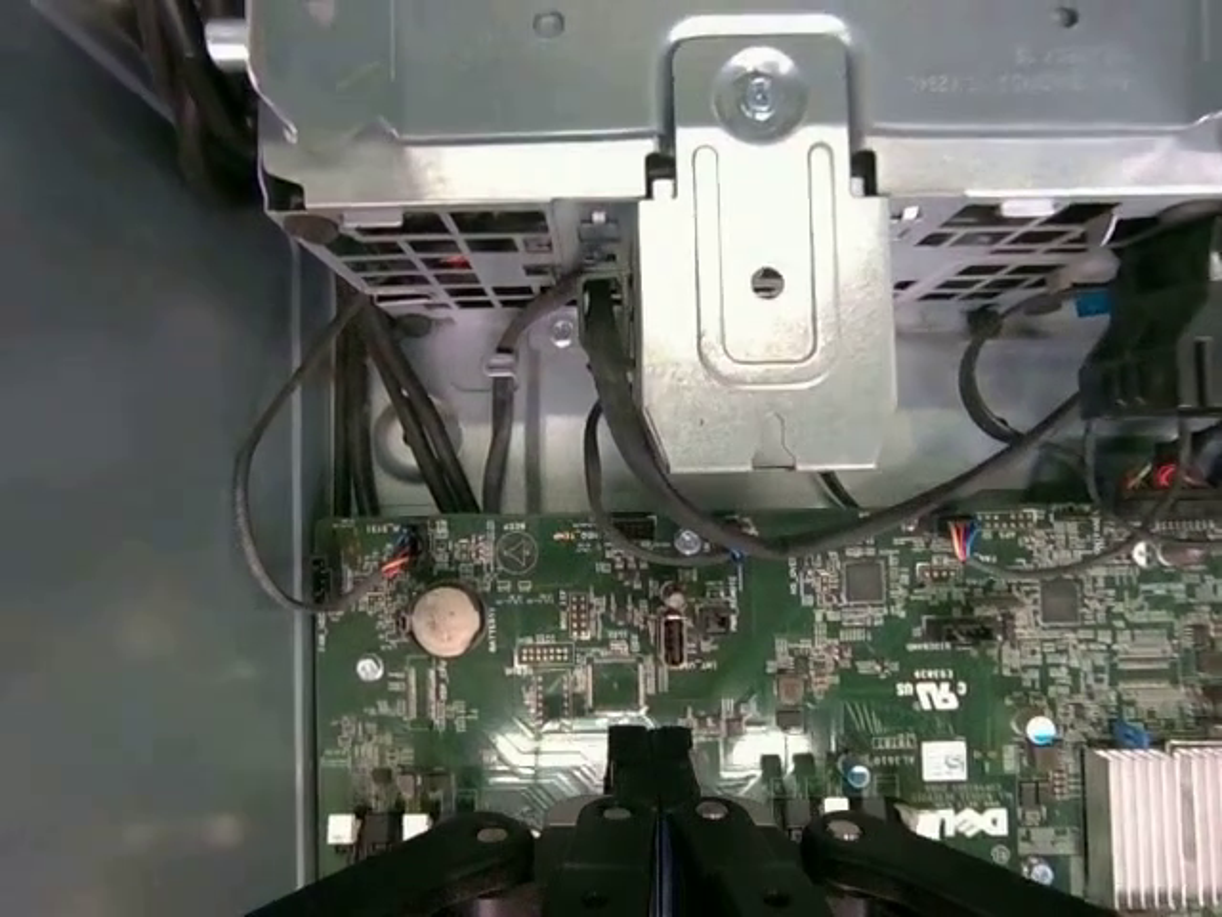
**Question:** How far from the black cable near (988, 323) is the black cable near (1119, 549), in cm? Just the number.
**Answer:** 7.7

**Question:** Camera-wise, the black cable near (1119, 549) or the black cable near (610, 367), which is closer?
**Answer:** black cable near (610, 367)

